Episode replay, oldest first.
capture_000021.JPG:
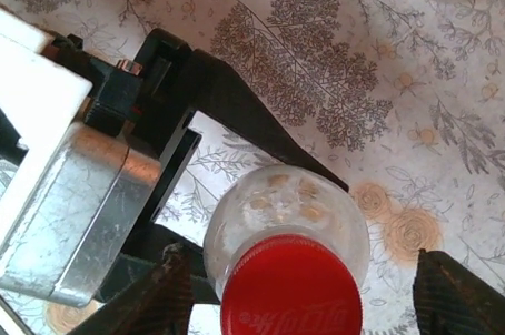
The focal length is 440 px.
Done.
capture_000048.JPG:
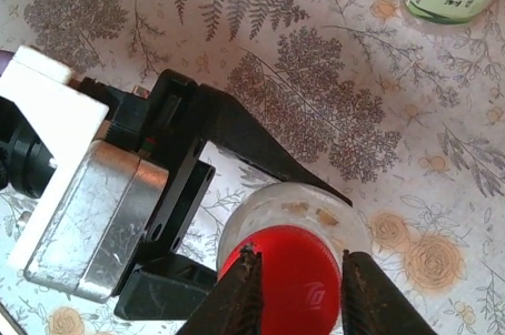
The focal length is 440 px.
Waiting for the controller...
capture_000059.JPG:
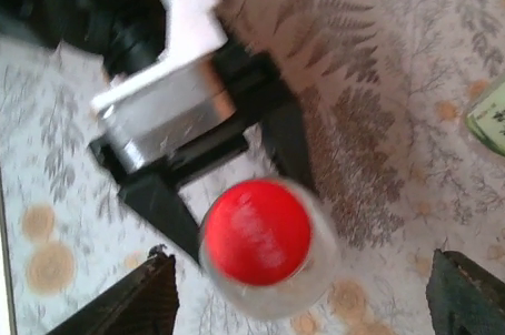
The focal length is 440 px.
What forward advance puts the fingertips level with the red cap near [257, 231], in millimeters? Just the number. 22
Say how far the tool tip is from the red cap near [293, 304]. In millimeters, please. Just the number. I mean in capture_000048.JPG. 9
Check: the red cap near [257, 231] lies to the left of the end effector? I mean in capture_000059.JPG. yes
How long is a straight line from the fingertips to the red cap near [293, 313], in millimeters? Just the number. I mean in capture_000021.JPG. 10
